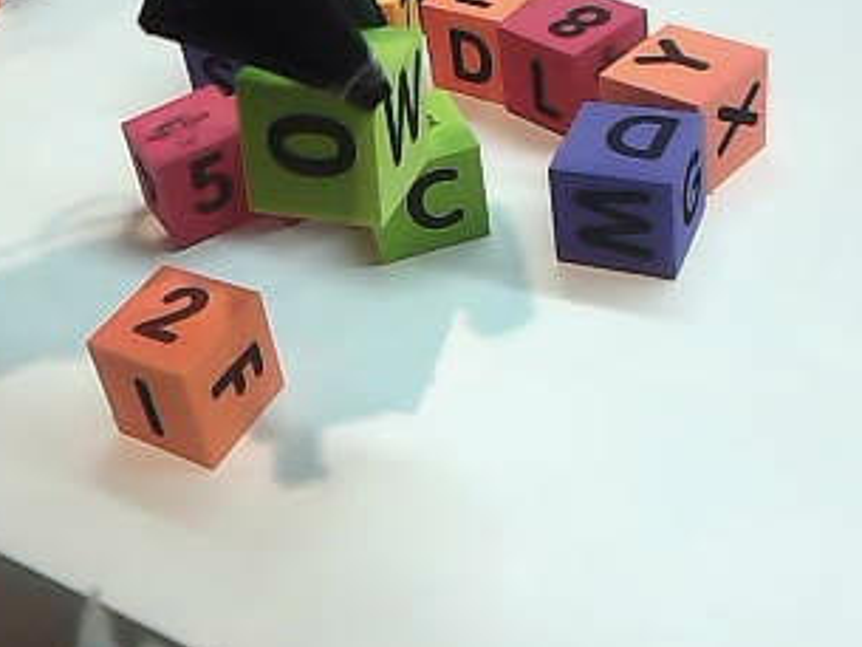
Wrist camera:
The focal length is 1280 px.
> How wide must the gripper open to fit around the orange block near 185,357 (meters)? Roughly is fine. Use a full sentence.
Side to side, the width of the orange block near 185,357 is about 0.08 metres.
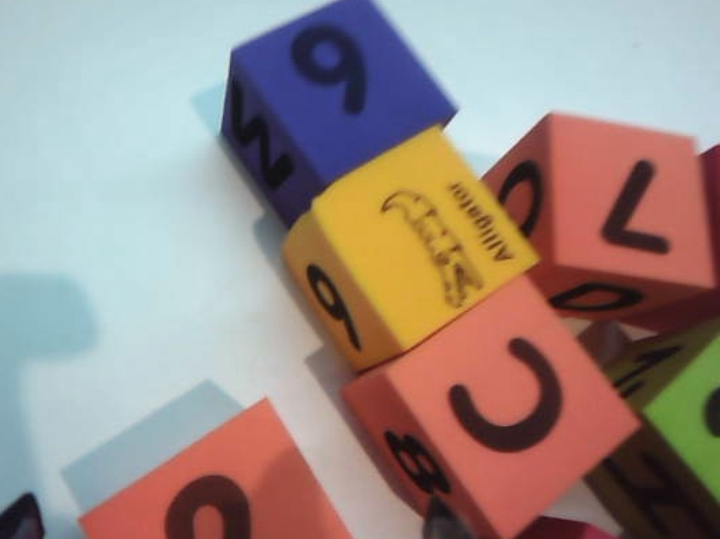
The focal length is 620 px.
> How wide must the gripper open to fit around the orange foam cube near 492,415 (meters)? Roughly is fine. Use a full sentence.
Side to side, the width of the orange foam cube near 492,415 is about 0.07 metres.
